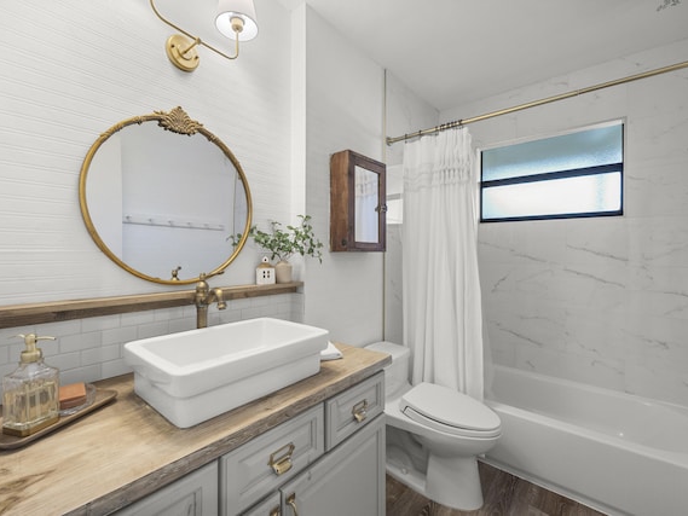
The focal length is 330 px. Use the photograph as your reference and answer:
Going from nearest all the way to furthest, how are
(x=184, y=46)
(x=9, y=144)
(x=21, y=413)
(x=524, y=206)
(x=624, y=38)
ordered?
1. (x=21, y=413)
2. (x=9, y=144)
3. (x=184, y=46)
4. (x=624, y=38)
5. (x=524, y=206)

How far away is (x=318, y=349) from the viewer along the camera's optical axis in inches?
41.6

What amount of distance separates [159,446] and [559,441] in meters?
1.90

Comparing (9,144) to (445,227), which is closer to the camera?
(9,144)

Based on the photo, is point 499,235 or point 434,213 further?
point 499,235

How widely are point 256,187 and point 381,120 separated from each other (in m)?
1.14

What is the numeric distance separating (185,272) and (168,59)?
83cm

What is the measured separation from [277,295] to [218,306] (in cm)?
46

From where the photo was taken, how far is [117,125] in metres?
1.12

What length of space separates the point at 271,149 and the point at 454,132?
110 cm

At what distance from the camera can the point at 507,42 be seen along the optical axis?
2050 mm

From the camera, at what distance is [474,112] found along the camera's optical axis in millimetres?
2797

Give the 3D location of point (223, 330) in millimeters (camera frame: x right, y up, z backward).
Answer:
(-442, -264, -1186)

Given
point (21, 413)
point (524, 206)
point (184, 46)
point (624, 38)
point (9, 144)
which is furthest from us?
point (524, 206)

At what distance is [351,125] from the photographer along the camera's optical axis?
6.59 feet

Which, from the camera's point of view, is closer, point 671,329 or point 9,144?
point 9,144

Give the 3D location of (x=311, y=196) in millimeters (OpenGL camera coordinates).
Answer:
(-177, 328, -1749)

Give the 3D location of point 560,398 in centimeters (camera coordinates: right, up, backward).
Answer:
(152, -99, -237)

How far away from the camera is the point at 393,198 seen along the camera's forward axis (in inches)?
96.0

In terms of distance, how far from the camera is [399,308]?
2.48 m

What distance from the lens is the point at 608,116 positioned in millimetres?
2270

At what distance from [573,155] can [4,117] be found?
3.13 meters

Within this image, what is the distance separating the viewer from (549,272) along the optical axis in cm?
248
